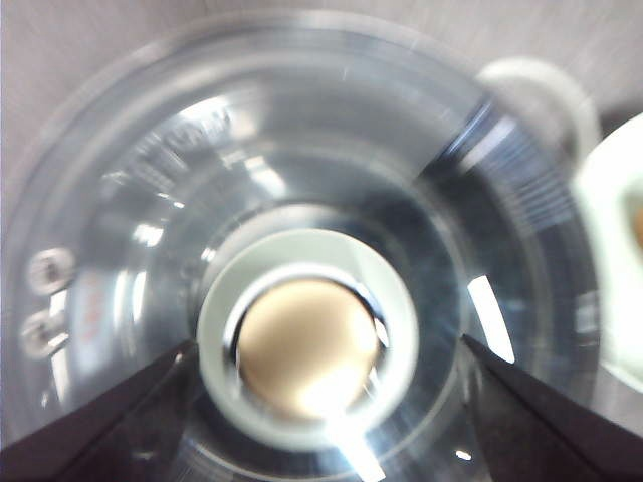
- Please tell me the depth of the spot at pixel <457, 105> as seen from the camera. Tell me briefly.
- Its depth is about 19.6 cm.
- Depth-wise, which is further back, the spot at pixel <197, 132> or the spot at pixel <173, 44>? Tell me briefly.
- The more distant is the spot at pixel <197, 132>.
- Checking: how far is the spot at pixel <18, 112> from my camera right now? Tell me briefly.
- The camera is 32.2 cm from the spot at pixel <18, 112>.
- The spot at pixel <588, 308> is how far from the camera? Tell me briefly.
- It's about 19.0 cm away.
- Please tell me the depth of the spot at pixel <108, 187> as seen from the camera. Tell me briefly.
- The camera is 19.5 cm from the spot at pixel <108, 187>.
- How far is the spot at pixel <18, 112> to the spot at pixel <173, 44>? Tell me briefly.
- Estimated: 21.6 cm.
